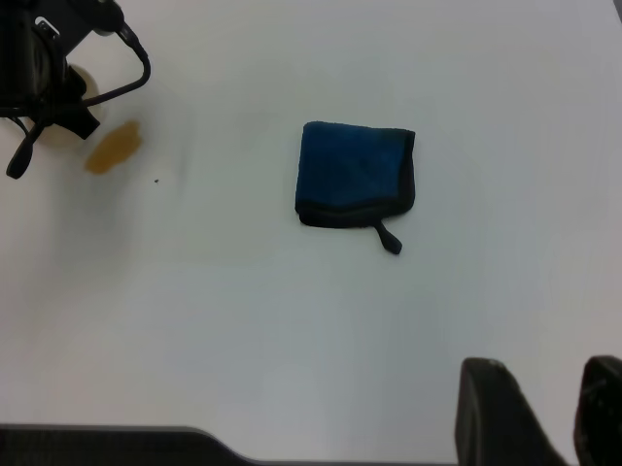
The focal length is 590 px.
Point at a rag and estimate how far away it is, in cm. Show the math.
Pixel: (355, 174)
Endpoints: (297, 181), (414, 193)
Apparent size = sqrt((414 - 297)^2 + (193 - 181)^2) = 118 px
True size: about 11.5 cm
Distance = focal length * true size / apparent size = 590 * 11.5 / 118 = 57.5 cm
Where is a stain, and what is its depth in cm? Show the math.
Pixel: (112, 148)
Endpoints: (84, 166), (139, 132)
Apparent size = sqrt((139 - 84)^2 + (166 - 132)^2) = 65 px
True size: about 6.7 cm
Distance = focal length * true size / apparent size = 590 * 6.7 / 65 = 60.8 cm
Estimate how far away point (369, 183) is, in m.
0.57
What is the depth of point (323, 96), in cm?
65.9
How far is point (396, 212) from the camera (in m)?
0.57
